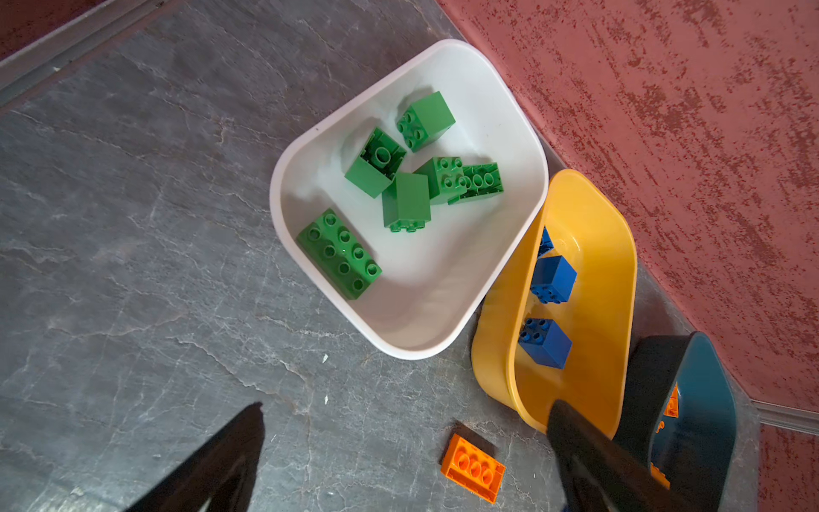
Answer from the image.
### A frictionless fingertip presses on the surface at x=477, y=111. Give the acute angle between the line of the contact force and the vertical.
~84 deg

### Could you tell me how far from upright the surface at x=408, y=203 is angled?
~88 deg

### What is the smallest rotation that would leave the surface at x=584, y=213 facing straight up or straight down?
~81 deg

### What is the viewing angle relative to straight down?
~29 deg

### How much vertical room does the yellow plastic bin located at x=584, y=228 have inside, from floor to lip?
~2.5 in

